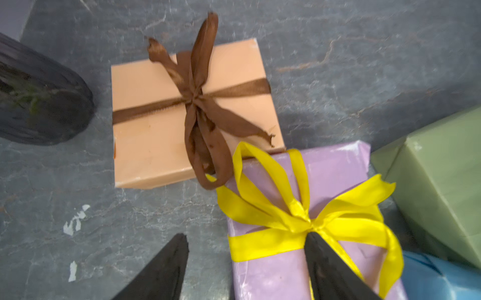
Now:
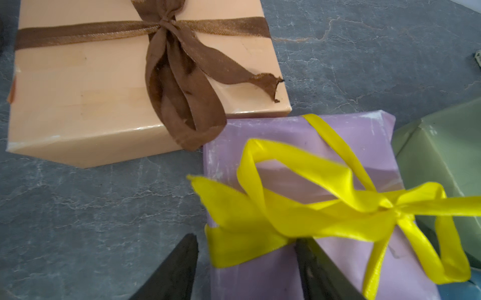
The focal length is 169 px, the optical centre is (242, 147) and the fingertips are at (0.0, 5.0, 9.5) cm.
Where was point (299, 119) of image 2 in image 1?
[287, 156]
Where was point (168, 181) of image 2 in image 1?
[203, 194]
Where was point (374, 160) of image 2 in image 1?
[348, 181]
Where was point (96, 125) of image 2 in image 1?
[158, 169]
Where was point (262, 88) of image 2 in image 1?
[262, 136]
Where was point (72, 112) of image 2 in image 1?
[145, 162]
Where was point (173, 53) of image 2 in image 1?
[201, 118]
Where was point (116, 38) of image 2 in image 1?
[166, 110]
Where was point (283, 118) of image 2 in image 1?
[277, 155]
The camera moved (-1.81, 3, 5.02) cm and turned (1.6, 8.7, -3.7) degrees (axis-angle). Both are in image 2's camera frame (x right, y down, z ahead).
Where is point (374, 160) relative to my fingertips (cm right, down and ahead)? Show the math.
Same point in image 1: (348, 181)
Lens distortion: small
With the camera's turn undone = (348, 181) rotated by (-1.6, -8.7, 3.7) degrees = (313, 189)
Parallax in x = 313 - 374 = -61 px
Pixels from centre = 313 - 242 = 71 px
Depth = (focal length * move right - pixels from centre * move ahead) / parallax = (169 * (-1.81) - 71 * 5.02) / (-61) = (-305.89 - 356.42) / (-61) = -662.31 / (-61) = 10.9 cm
Right of the camera = (x - centre x) * depth / focal length = (374 - 242) * 10.9 / 169 = 8.5 cm
Down from the camera = (y - centre y) * depth / focal length = (160 - 147) * 10.9 / 169 = 0.8 cm
Offset = (right, down, depth) - fingertips = (8.5, 0.8, 10.9) - (0.0, 5.0, 9.5) = (8.5, -4.2, 1.4) cm
Between the fingers? no
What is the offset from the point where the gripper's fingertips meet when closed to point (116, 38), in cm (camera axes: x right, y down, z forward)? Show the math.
Same point in image 1: (166, 110)
Lens distortion: small
With the camera's turn undone = (166, 110) rotated by (-1.6, -8.7, 3.7) degrees = (136, 106)
Parallax in y = 106 - 38 = 68 px
Pixels from centre = 106 - 147 = -41 px
Depth = (focal length * move down - pixels from centre * move ahead) / parallax = (169 * 3 - (-41) * 5.02) / 68 = (507 - (-205.82)) / 68 = 712.82 / 68 = 10.5 cm
Right of the camera ~ -7.9 cm
Down from the camera ~ -6.4 cm
Offset = (right, down, depth) - fingertips = (-7.9, -6.4, 10.5) - (0.0, 5.0, 9.5) = (-7.9, -11.4, 1.0) cm
Between the fingers? no
